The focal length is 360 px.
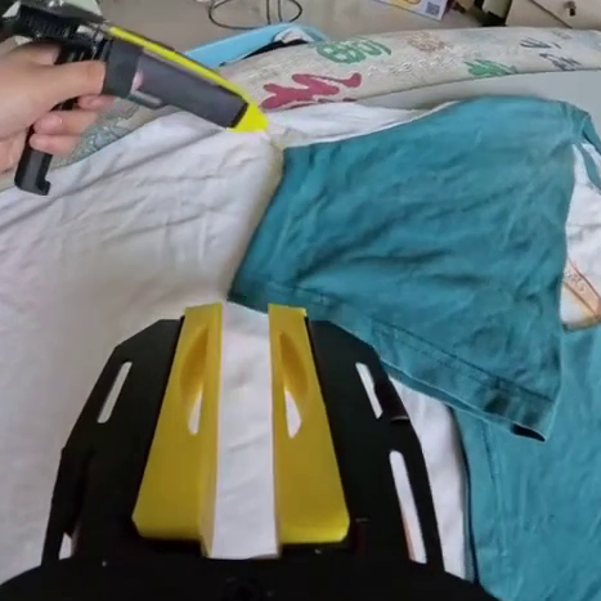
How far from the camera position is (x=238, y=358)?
226 millimetres

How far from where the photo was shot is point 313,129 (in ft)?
0.979

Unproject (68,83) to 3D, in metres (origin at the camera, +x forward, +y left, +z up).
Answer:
(0.159, 0.127, 0.129)

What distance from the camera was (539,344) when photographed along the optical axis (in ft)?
0.773

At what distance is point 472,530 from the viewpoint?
192 millimetres

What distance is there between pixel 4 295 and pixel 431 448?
0.341 m

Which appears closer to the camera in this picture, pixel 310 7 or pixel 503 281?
pixel 503 281

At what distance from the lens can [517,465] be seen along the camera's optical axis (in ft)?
0.687

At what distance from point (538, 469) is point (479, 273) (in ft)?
0.478

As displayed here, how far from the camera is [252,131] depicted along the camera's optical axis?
0.979 feet

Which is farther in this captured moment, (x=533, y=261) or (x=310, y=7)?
(x=310, y=7)

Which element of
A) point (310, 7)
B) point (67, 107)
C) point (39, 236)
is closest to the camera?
point (67, 107)

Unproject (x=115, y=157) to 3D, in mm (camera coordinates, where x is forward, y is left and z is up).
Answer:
(295, 169, 137)

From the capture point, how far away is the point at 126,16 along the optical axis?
1.462 meters

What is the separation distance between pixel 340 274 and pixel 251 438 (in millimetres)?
122

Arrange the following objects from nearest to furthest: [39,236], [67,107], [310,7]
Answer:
[67,107], [39,236], [310,7]

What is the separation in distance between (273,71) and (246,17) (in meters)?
1.517

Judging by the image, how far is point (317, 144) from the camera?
287 millimetres

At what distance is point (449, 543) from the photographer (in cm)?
18.9

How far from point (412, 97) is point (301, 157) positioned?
19.0 centimetres

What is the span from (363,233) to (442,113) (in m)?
0.165

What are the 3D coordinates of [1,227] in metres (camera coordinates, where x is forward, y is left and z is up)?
(0.256, 0.271, 0.073)

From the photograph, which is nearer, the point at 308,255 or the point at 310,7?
the point at 308,255
